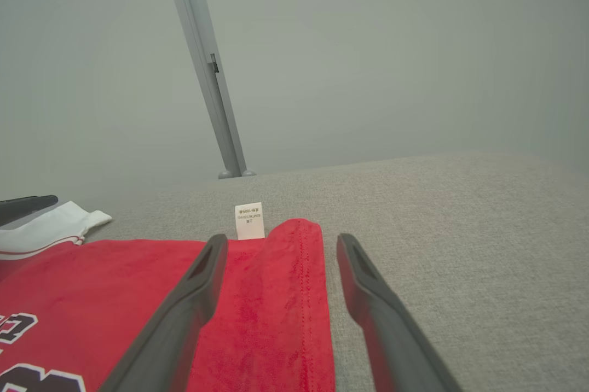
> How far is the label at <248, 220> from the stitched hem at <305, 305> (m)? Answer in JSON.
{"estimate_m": 0.096}
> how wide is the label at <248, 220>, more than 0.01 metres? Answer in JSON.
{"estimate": true}
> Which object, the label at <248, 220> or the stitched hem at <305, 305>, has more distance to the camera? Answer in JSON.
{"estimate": "label"}
